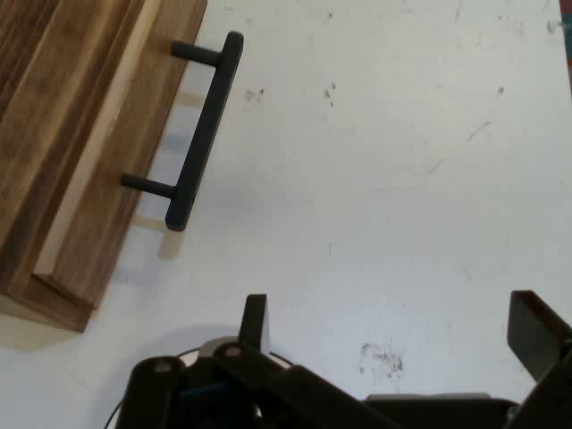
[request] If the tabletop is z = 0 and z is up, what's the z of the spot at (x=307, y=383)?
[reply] approx. 12.9 in
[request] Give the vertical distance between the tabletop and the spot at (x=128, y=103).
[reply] approx. 4.3 in
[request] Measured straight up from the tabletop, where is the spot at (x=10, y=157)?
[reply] approx. 5.6 in
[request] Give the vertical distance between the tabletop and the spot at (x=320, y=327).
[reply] approx. 0.0 in
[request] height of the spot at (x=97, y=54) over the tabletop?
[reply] approx. 5.3 in
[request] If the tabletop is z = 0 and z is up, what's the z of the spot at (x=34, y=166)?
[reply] approx. 5.5 in
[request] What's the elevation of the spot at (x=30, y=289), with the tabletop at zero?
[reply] approx. 4.3 in
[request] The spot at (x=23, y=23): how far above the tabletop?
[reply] approx. 5.7 in
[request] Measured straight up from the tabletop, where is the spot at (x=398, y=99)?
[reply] approx. 0.0 in
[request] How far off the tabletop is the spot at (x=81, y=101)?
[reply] approx. 5.2 in
